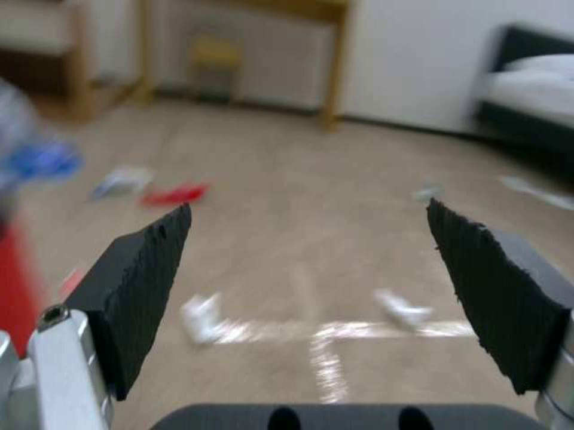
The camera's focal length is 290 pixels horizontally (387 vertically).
- Where along the depth axis is point x=217, y=355, counting from the camera? Use cm. Tell me briefly.
- 61.6 cm or so.
- Which one is deeper in the image, point x=515, y=167 or point x=273, y=261? Tell me briefly.
- Point x=515, y=167, I'd say.
- how far point x=194, y=348 from point x=273, y=261
Use cm. Tell me briefly.
- approx 33.8 cm
- Please compute the straight-line distance between point x=94, y=169 and point x=234, y=373. Use cm. Tell me briefly.
- 92.5 cm
- Compare the depth of point x=234, y=373 and point x=269, y=22. Which is farther? Tell me briefly.
- Point x=269, y=22 is further.
- Is the distance from the camera to point x=194, y=348 smaller than the distance from the camera to point x=94, y=169? Yes or no?
- Yes.
